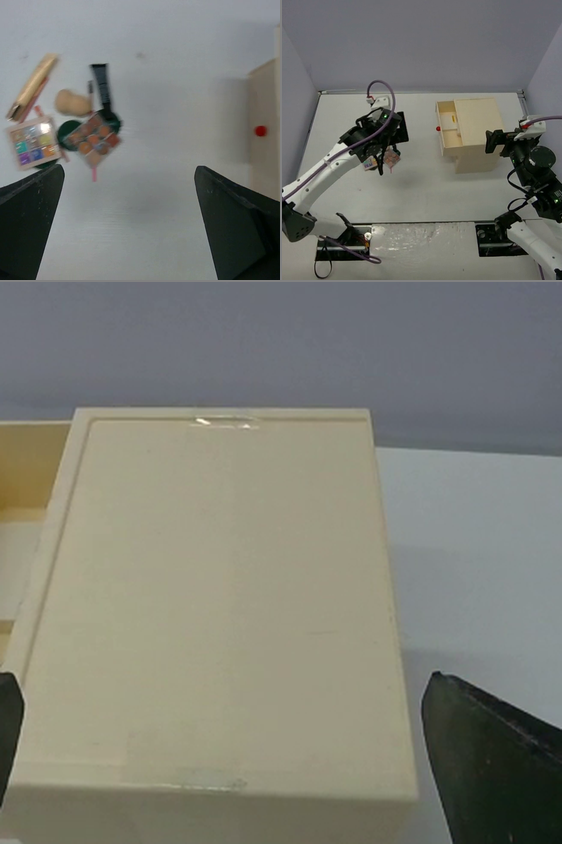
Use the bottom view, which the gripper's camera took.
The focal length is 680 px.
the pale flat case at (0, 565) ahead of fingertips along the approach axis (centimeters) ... 18.6
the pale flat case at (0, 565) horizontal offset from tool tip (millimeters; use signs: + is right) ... -127
